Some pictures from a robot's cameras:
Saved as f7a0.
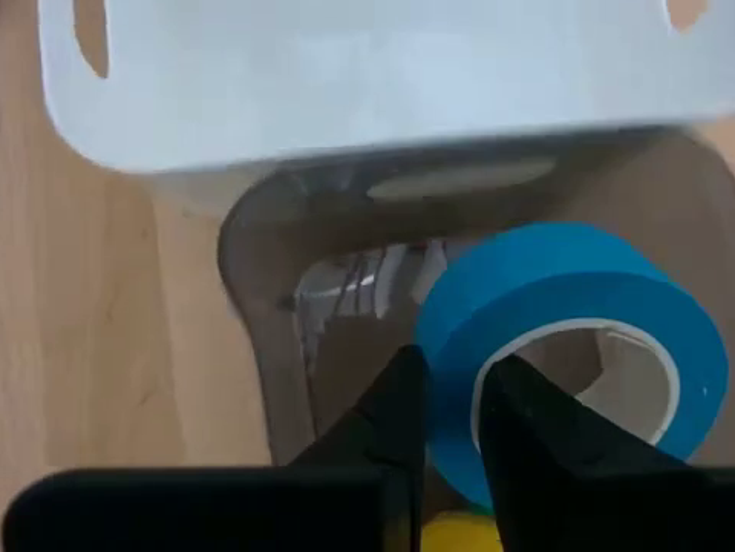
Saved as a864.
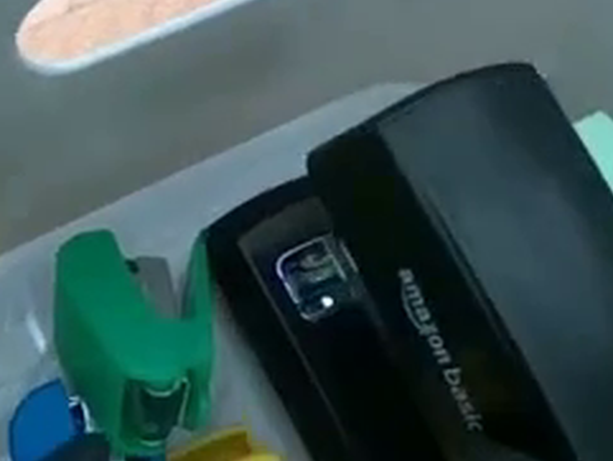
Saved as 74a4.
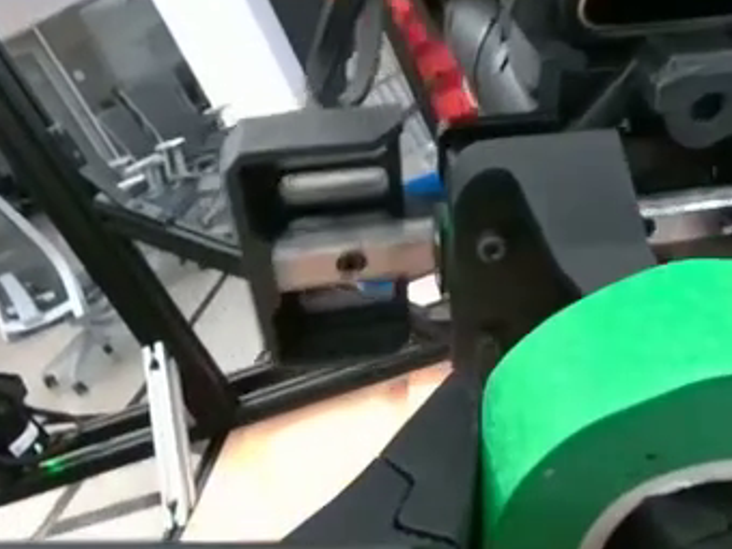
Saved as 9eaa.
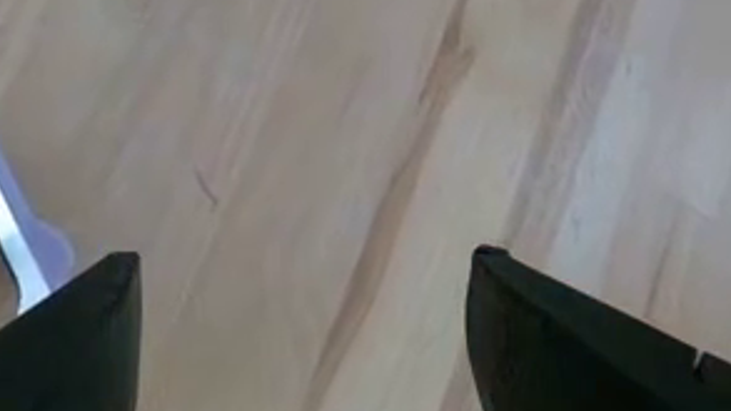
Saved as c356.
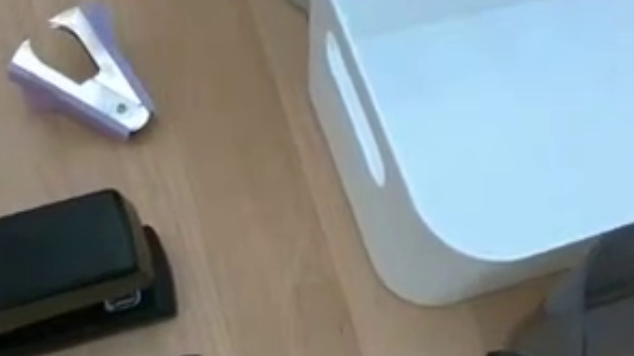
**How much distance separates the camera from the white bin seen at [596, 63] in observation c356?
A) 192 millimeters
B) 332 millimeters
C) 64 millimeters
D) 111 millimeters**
B) 332 millimeters

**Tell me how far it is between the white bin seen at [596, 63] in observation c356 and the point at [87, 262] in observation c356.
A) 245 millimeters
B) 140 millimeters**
A) 245 millimeters

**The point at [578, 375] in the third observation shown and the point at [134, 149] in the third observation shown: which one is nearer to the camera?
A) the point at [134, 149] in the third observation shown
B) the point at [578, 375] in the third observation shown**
B) the point at [578, 375] in the third observation shown

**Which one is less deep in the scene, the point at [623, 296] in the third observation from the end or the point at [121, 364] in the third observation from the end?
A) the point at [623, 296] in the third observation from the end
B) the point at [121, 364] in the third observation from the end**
A) the point at [623, 296] in the third observation from the end

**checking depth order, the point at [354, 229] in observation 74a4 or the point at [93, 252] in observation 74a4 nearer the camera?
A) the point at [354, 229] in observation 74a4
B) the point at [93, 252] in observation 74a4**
A) the point at [354, 229] in observation 74a4

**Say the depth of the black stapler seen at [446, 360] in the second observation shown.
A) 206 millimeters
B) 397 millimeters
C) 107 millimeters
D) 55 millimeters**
C) 107 millimeters

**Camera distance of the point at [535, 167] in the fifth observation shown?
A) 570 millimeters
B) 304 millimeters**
B) 304 millimeters

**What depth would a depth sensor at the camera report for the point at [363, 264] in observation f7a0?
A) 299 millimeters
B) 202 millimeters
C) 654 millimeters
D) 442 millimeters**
B) 202 millimeters

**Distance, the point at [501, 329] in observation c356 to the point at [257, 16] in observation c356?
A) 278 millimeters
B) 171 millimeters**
B) 171 millimeters

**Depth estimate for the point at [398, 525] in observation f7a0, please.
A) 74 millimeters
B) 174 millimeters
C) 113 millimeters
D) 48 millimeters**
D) 48 millimeters

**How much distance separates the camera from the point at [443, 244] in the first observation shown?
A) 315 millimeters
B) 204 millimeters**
B) 204 millimeters

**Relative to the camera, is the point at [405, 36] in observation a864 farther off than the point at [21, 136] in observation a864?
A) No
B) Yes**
B) Yes

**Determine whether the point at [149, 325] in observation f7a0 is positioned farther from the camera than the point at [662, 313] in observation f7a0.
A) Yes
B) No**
A) Yes

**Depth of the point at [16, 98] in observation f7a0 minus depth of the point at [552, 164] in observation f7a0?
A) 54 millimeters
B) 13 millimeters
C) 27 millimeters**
A) 54 millimeters

